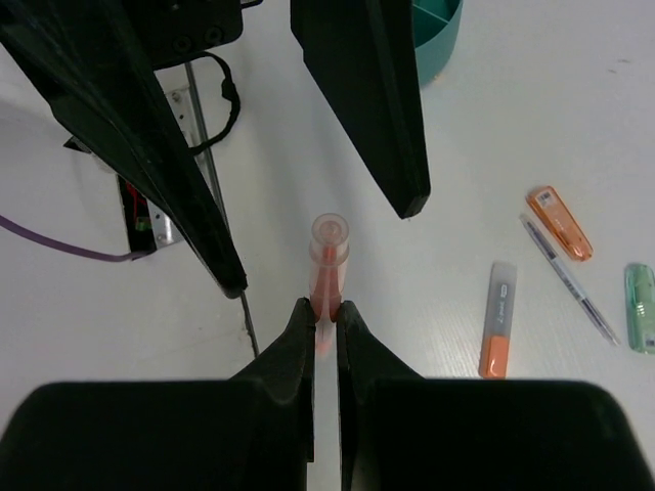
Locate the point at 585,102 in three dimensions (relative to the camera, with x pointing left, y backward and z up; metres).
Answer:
(-0.273, -0.433, 0.161)

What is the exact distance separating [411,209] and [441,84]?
42.0 centimetres

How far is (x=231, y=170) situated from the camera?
1.645 feet

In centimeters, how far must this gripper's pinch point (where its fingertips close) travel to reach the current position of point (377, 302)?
29.7

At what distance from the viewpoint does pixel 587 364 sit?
1.281 ft

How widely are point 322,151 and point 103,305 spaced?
1.088 ft

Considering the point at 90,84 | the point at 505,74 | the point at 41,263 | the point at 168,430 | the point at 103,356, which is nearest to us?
the point at 168,430

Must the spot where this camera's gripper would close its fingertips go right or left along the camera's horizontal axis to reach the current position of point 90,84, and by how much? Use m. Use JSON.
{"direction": "left", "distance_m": 0.045}

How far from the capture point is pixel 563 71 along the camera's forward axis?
444 mm

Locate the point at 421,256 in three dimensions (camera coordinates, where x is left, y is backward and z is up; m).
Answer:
(-0.094, -0.439, -0.006)

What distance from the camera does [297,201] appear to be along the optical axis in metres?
0.477

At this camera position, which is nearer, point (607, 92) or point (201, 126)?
point (607, 92)

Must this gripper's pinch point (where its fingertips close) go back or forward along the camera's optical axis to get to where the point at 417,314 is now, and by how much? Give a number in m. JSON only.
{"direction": "forward", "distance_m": 0.281}

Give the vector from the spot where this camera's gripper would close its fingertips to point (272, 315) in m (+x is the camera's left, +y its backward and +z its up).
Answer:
(0.068, -0.311, -0.053)

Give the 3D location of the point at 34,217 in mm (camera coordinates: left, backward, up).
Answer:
(410, -542, 45)

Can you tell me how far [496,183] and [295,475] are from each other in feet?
1.387

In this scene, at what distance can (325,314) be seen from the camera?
129mm

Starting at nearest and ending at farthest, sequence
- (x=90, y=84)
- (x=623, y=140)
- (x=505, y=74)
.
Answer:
(x=90, y=84)
(x=623, y=140)
(x=505, y=74)

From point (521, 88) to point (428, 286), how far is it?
248 millimetres

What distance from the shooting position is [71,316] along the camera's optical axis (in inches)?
19.88

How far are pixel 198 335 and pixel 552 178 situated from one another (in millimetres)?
431

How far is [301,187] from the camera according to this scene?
1.572ft

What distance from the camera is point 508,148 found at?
0.441 metres

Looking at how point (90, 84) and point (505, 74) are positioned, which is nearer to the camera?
point (90, 84)

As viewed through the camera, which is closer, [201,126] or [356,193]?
[356,193]

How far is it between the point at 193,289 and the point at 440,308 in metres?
0.285

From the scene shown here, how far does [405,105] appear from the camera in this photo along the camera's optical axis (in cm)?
9.2
